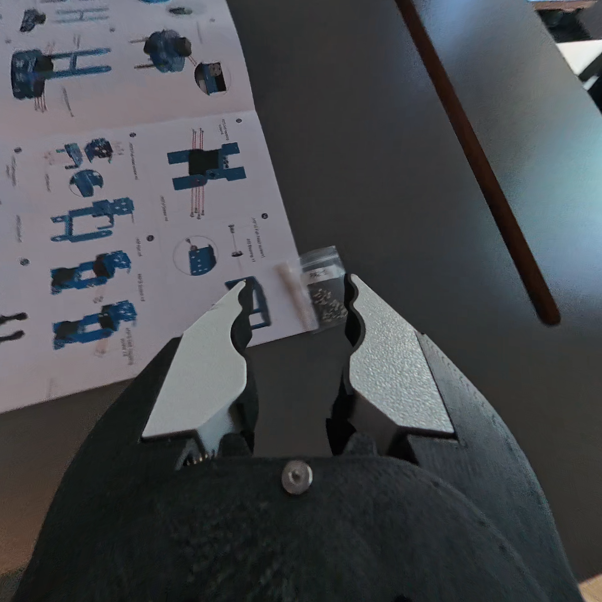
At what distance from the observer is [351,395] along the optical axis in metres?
0.071

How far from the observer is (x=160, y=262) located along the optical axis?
18.8 centimetres

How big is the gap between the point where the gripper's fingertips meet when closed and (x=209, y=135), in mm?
163

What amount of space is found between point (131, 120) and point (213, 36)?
0.107 m

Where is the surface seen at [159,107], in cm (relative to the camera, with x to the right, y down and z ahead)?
(-12.1, -16.6, 21.7)

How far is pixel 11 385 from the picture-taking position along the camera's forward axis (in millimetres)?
159

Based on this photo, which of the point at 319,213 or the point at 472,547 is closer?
the point at 472,547

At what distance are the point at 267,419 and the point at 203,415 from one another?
11.3cm

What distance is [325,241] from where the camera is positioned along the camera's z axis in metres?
0.205

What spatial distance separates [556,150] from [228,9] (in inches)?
13.95

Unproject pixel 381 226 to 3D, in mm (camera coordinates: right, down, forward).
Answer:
(68, -62, 213)

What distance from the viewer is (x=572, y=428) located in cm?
18.4

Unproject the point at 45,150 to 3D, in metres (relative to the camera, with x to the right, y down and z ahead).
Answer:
(-0.202, -0.119, 0.200)

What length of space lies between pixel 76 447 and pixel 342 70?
0.383 m

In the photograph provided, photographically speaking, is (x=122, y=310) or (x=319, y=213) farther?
(x=319, y=213)

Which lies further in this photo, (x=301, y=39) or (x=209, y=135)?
(x=301, y=39)

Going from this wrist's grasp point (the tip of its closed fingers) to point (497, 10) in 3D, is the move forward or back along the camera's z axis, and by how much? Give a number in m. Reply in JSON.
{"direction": "forward", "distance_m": 0.150}

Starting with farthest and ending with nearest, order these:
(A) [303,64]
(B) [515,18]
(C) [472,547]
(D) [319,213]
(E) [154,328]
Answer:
(B) [515,18]
(A) [303,64]
(D) [319,213]
(E) [154,328]
(C) [472,547]

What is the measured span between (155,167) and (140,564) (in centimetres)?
24.3

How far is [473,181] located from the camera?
0.767 ft

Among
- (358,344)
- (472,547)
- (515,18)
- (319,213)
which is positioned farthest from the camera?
(515,18)

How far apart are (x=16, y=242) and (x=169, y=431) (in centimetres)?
22.2

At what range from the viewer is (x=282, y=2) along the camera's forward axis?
0.274m

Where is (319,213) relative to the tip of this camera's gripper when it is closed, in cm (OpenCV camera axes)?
(1.7, -6.0, 5.8)

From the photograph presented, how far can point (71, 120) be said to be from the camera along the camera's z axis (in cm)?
20.8

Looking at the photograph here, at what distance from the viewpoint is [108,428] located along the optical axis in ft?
0.206

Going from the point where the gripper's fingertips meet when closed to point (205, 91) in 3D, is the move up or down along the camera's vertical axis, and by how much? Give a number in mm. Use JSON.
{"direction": "up", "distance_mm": 170}
